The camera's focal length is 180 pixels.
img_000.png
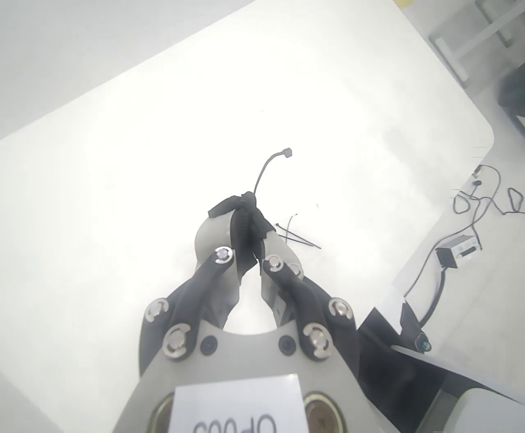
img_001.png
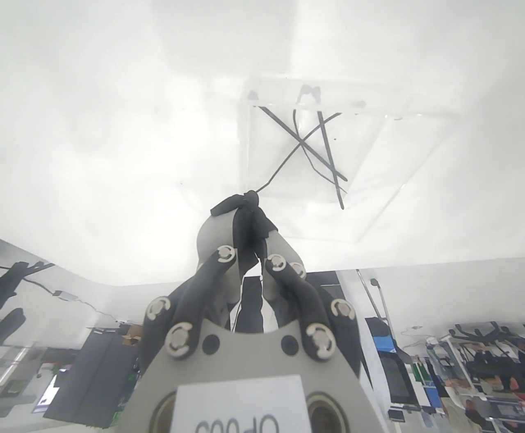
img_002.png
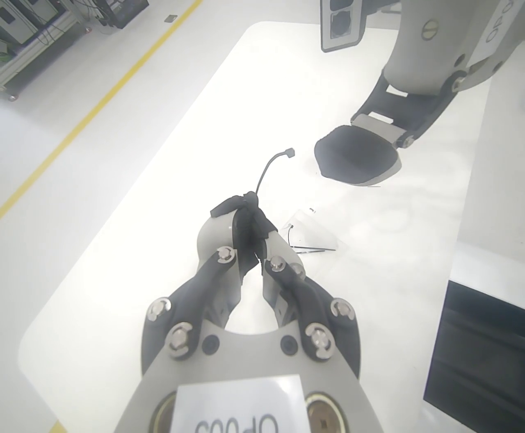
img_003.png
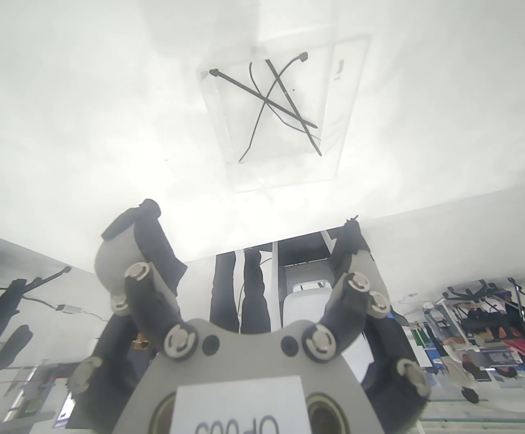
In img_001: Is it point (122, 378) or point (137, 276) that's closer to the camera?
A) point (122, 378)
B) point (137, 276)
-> B
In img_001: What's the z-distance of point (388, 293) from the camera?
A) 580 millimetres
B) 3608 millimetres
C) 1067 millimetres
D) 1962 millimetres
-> D
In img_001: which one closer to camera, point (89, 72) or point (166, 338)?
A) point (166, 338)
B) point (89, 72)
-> A
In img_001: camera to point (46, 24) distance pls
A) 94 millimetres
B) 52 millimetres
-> A
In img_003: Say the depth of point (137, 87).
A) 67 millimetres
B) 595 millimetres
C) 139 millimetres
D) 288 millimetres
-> C
